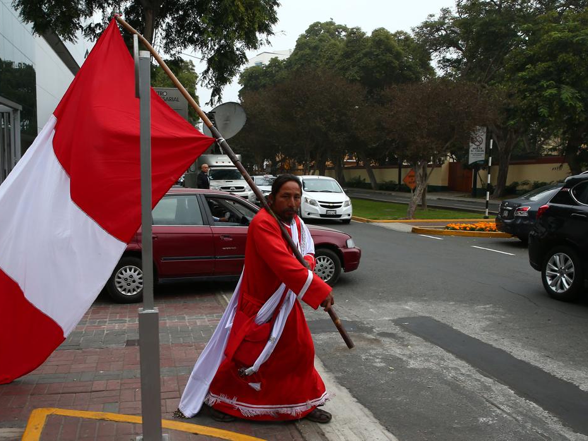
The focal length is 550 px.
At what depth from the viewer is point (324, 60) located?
145ft

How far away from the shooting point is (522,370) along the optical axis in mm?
5081

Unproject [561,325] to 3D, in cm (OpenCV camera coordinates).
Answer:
(305, 120, 657)

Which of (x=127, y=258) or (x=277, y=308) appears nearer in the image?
(x=277, y=308)

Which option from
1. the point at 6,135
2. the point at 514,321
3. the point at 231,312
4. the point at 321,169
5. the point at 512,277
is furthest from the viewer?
the point at 321,169

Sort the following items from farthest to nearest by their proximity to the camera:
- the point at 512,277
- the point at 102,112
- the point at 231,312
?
the point at 512,277 → the point at 231,312 → the point at 102,112

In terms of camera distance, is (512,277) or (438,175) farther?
(438,175)

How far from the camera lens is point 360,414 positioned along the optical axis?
409 centimetres

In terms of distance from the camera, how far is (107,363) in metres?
4.78

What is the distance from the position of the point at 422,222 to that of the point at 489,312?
484 inches

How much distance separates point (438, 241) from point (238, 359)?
11644mm

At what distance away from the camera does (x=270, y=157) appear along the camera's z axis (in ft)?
173

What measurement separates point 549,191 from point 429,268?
5.55 metres

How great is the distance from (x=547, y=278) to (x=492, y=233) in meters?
7.83

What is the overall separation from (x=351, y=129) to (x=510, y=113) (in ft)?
31.1

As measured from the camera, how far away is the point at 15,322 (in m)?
3.46

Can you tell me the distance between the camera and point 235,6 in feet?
44.1

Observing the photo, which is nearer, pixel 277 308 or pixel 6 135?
pixel 277 308

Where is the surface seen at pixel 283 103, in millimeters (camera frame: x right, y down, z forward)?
(-687, -7311, 34757)

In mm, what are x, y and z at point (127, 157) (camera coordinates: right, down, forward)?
(-992, -376, 3245)

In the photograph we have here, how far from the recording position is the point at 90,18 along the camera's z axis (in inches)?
611

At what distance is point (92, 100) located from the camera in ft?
10.7

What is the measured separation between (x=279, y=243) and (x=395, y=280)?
19.4ft
